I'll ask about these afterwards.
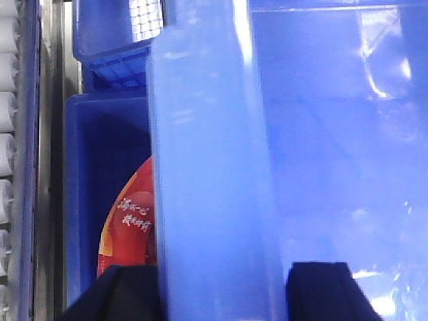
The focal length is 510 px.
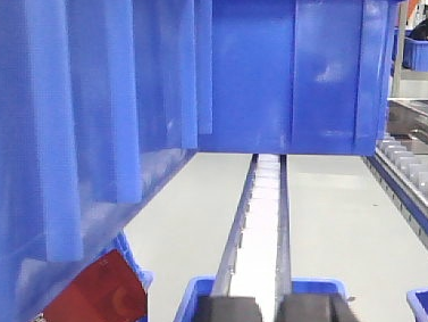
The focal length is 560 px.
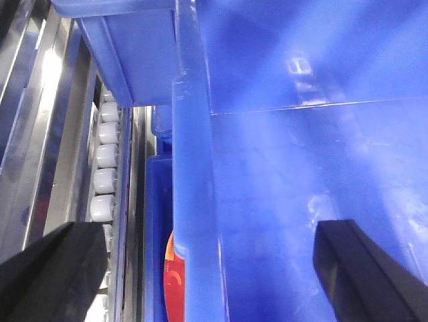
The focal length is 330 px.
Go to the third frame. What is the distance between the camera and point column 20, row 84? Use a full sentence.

The distance between the lens and point column 20, row 84 is 48.8 cm.

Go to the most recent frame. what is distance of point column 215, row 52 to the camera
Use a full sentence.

From the look of it, point column 215, row 52 is 31.6 cm from the camera.

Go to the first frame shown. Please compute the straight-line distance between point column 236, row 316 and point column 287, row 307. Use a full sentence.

The distance of point column 236, row 316 from point column 287, row 307 is about 0.9 cm.

